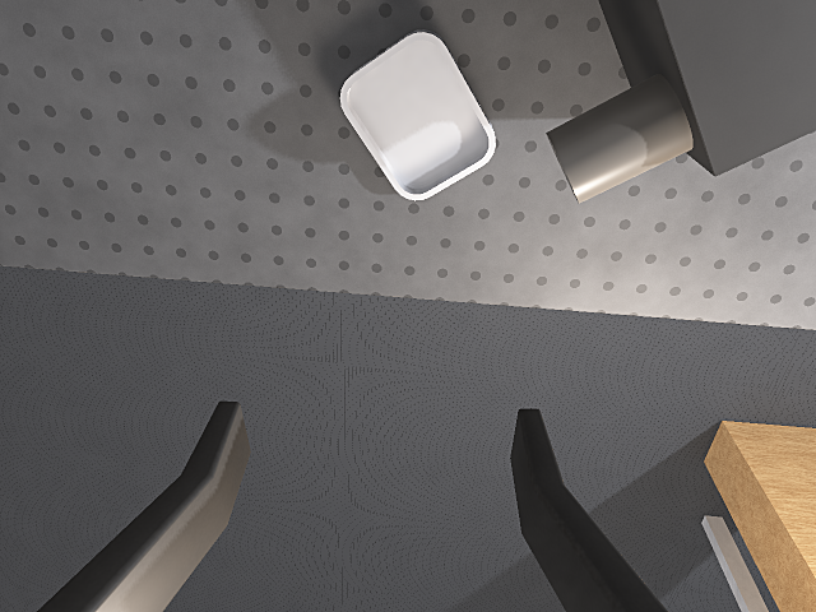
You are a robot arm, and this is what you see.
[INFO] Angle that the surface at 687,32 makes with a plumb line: 90°
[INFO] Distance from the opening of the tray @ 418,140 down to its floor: 0.5 inches
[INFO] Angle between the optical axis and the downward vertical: 31°
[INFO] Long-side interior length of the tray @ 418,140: 3.8 inches
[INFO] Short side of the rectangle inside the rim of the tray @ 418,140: 3.0 inches
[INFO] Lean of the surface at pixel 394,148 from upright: 90°
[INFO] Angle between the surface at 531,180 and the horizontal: 0°
